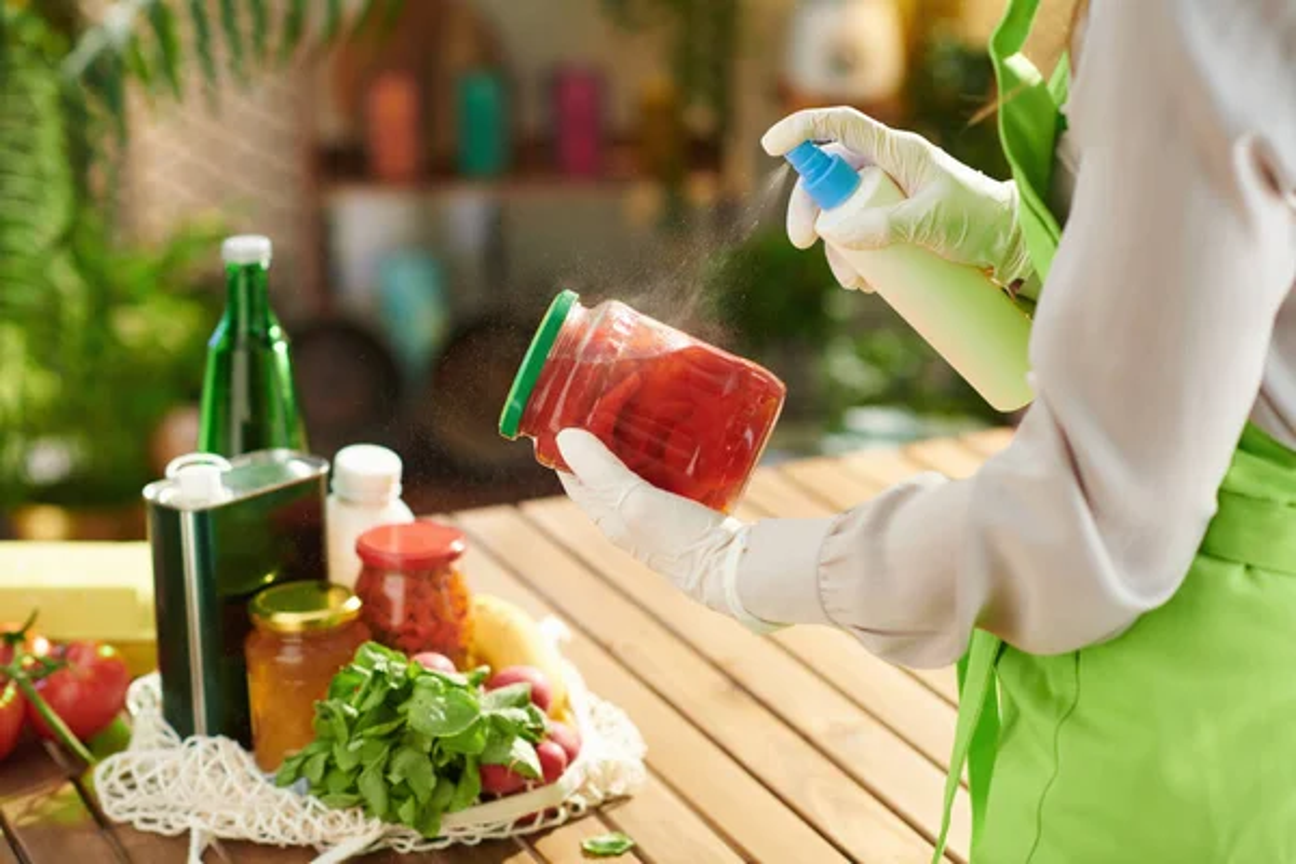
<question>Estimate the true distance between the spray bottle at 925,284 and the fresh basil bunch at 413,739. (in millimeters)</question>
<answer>The distance is about 403 mm.</answer>
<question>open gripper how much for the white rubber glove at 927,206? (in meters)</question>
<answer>Somewhere near 0.088 m.</answer>
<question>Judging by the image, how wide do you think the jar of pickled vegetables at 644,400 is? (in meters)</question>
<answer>Maybe 0.078 m.</answer>
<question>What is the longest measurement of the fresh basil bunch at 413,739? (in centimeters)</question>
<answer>Around 15.5 cm, longest side.</answer>
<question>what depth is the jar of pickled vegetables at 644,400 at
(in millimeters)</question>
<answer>That's 1426 mm.</answer>
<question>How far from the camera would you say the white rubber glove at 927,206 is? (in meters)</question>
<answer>About 1.439 m from the camera.</answer>
